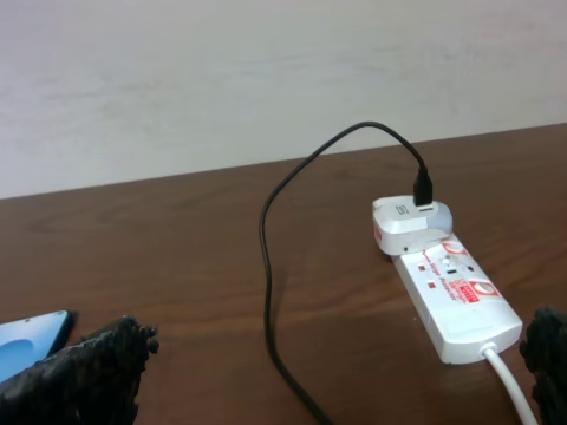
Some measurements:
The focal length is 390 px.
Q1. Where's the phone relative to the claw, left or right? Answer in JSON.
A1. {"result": "left"}

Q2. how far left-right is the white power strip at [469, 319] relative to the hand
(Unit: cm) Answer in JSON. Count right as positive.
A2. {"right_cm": 10.4}

